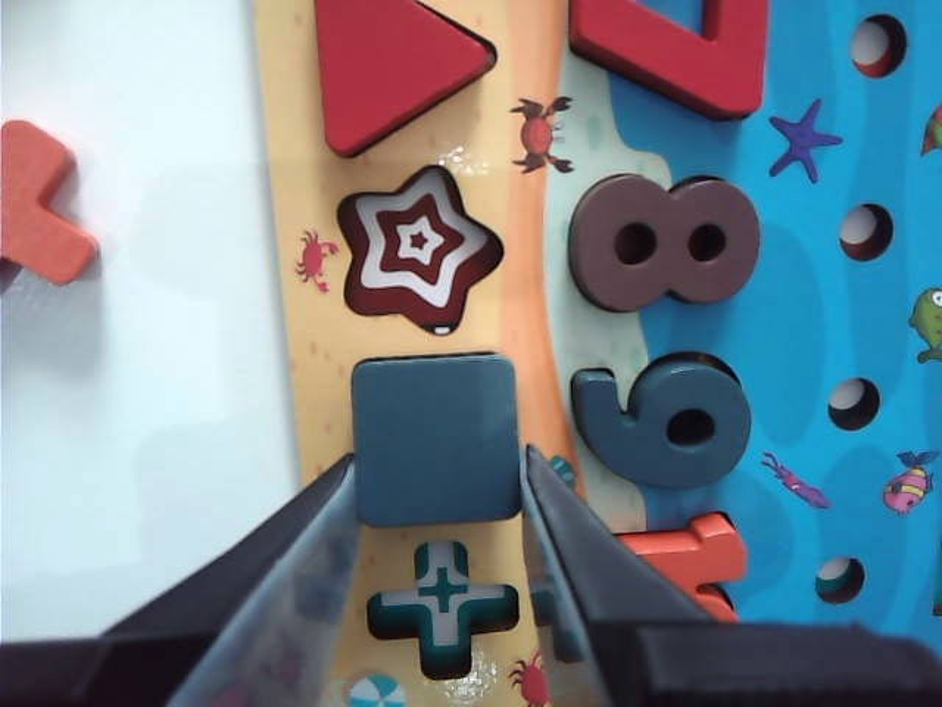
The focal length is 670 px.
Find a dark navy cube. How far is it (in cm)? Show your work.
Pixel: (436, 416)
Edges: (432, 357), (440, 521)
Size in pixels = √((440 − 432)² + (521 − 357)²) = 164 px
Actual size ≈ 2.9 cm
Depth = focal length × actual size ÷ size in pixels = 670 × 2.9 ÷ 164 = 11.8 cm
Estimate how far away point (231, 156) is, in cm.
14.3
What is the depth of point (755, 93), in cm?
13.2
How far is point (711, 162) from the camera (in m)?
0.140
